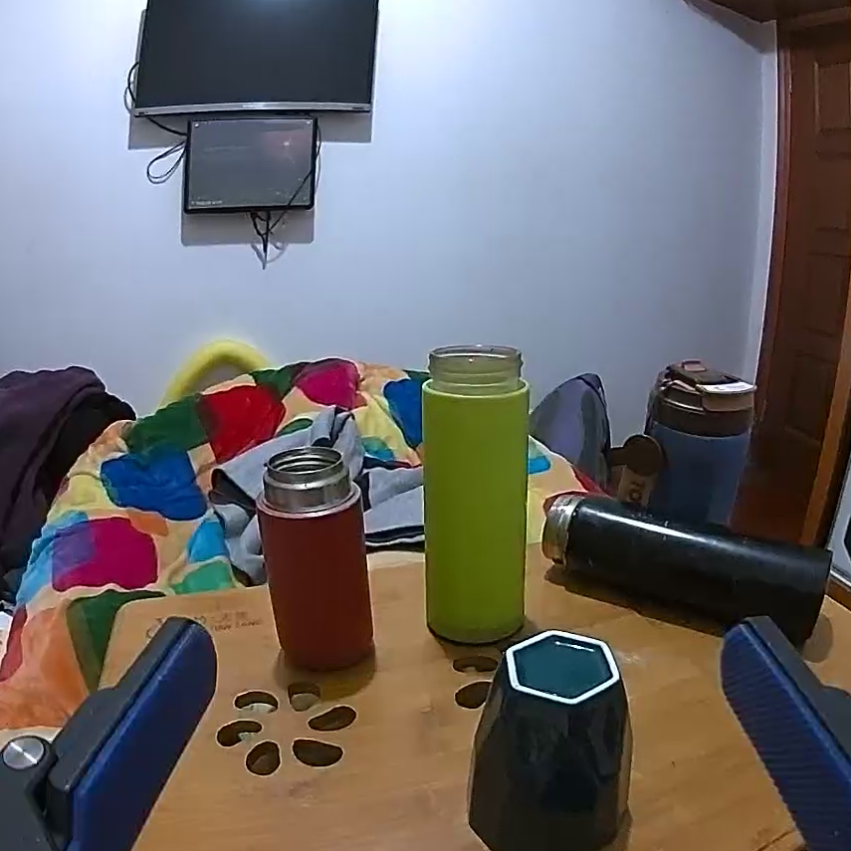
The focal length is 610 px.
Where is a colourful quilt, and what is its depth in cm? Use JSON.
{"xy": [134, 527], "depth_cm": 71.7}
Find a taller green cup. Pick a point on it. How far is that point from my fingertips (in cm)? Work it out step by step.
Where the fingertips would meet: pixel (470, 609), depth ~ 13.1 cm
Taller green cup: pixel (478, 401), depth ~ 33.1 cm
Ahead = object depth - fingertip depth = 33.1 - 13.1 = 20.0 cm
Right of the fingertips ~ 0.4 cm
Down from the fingertips ~ -6.1 cm
Straight-line distance = sqrt(ahead**2 + right**2 + down**2) = sqrt(20.0**2 + 0.4**2 + (-6.1)**2) = 20.9 cm
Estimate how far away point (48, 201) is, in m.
1.452
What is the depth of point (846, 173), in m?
1.899
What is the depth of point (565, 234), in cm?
210.8
